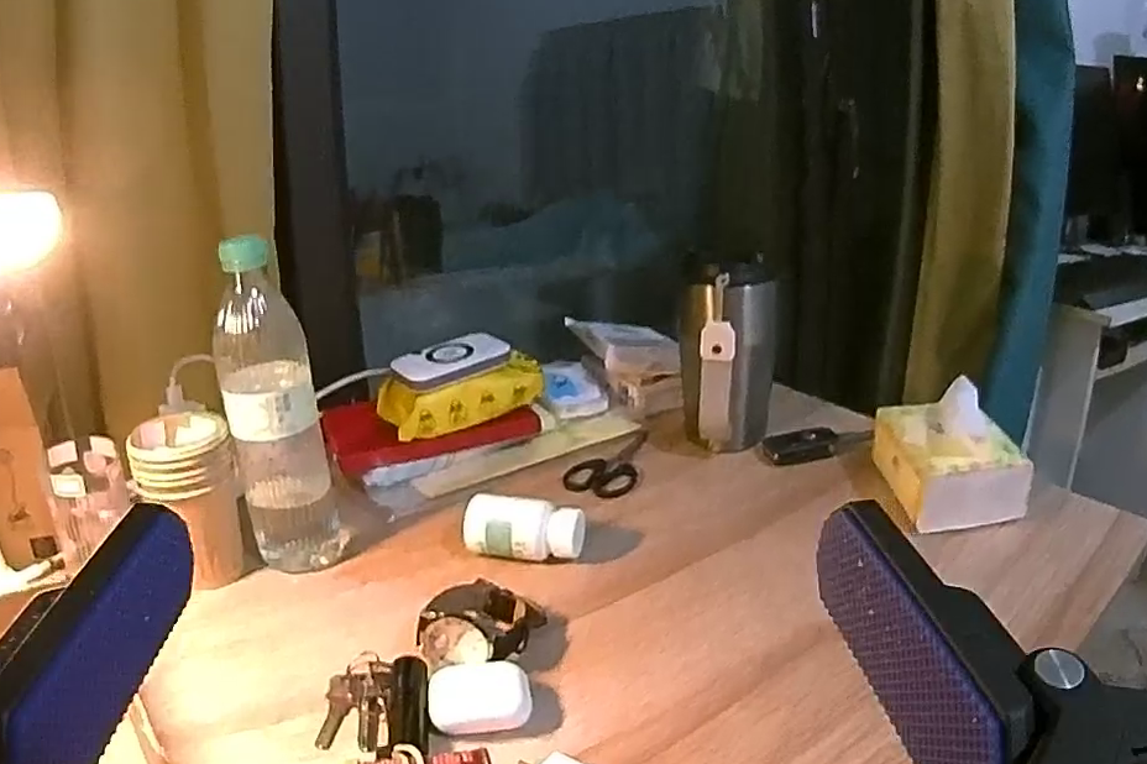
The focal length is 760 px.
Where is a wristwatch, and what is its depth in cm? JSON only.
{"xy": [480, 619], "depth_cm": 40.4}
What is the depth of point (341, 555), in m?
0.521
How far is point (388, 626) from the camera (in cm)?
44.1
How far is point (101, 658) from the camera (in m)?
0.076
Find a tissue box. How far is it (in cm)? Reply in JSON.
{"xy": [949, 465], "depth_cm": 45.0}
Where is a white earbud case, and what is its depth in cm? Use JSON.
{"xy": [476, 700], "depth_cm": 34.8}
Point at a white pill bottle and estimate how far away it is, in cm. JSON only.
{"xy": [523, 527], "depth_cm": 48.9}
